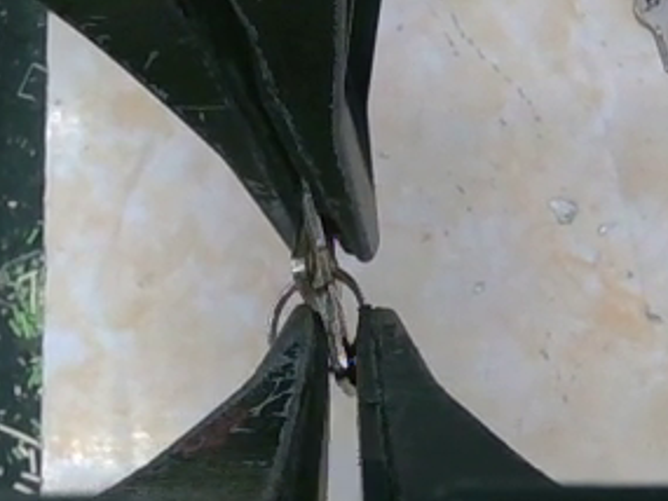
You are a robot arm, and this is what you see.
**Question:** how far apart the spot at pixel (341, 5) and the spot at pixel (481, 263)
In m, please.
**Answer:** 0.179 meters

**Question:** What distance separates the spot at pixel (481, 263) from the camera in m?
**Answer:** 0.289 meters

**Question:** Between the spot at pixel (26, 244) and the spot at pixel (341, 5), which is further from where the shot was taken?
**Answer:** the spot at pixel (26, 244)

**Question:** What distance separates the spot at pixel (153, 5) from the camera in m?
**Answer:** 0.117 meters

